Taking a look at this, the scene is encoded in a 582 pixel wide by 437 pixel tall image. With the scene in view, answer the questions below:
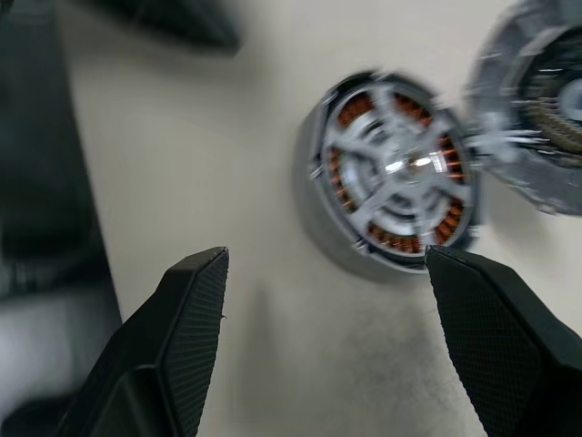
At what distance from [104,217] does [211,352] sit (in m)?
0.071

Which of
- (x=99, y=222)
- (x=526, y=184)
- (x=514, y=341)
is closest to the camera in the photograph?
(x=514, y=341)

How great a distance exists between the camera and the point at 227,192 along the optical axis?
145 millimetres

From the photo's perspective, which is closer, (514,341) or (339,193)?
(514,341)

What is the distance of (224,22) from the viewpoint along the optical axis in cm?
14.7

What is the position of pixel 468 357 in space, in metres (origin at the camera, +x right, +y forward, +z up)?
(0.040, 0.079, -0.030)

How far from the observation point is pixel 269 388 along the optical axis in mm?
133

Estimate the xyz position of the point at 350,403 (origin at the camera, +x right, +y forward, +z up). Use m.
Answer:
(0.026, 0.146, -0.074)

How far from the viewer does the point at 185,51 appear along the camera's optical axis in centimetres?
14.9

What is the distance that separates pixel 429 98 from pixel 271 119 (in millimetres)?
77

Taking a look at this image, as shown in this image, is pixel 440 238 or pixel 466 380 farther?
pixel 440 238

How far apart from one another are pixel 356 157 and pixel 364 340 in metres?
0.078

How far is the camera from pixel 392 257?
150mm

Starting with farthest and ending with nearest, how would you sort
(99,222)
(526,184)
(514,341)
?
(526,184)
(99,222)
(514,341)

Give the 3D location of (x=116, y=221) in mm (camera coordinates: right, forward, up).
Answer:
(-61, 128, 0)

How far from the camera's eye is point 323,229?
15.8 cm

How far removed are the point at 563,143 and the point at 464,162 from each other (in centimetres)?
4.2

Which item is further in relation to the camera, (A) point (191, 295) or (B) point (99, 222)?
(B) point (99, 222)

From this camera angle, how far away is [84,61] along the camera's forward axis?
0.135 meters

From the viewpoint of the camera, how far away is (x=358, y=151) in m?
0.149

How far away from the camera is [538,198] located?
169 millimetres

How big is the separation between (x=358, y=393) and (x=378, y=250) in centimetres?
5.9

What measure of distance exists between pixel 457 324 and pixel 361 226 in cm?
6.8
